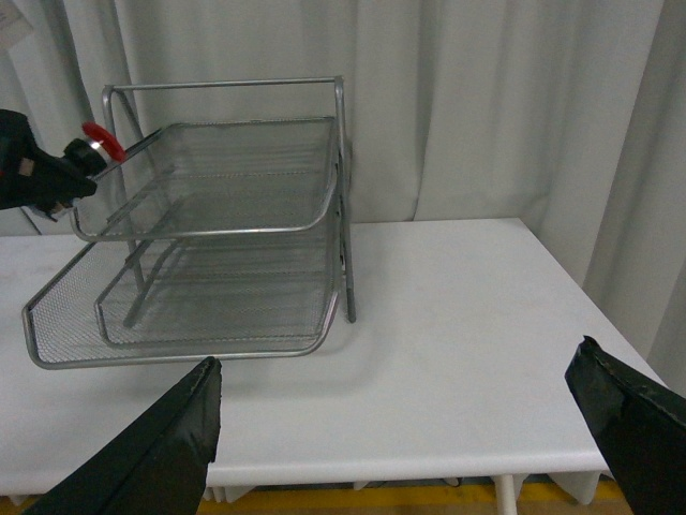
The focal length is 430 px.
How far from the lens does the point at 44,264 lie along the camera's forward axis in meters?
0.68

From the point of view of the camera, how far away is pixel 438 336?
50.9 cm

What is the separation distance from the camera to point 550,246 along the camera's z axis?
740 mm

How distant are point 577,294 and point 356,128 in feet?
1.31

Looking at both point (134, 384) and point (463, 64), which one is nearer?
point (134, 384)

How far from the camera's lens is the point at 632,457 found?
81mm

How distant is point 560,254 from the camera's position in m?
0.73

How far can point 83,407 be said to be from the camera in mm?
426

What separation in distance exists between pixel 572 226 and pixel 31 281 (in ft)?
2.81

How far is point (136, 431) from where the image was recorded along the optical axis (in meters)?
0.07

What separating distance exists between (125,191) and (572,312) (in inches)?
23.18

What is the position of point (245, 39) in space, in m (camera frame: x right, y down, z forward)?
(-0.137, -0.315, 0.597)

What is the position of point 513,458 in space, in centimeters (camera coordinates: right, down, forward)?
(14.6, 16.8, 36.3)

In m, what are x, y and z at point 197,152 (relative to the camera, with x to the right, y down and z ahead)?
(-0.222, -0.167, 0.649)

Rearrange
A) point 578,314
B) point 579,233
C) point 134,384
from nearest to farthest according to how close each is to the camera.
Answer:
point 134,384 → point 578,314 → point 579,233

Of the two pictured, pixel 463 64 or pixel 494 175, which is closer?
pixel 463 64

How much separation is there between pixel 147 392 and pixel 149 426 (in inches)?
16.36

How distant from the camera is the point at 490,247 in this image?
0.69m

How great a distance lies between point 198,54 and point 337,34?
199mm

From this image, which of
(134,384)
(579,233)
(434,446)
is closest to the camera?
(434,446)

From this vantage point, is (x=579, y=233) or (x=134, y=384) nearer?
(x=134, y=384)

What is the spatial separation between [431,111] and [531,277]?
28.9 cm

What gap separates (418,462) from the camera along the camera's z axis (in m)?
0.36
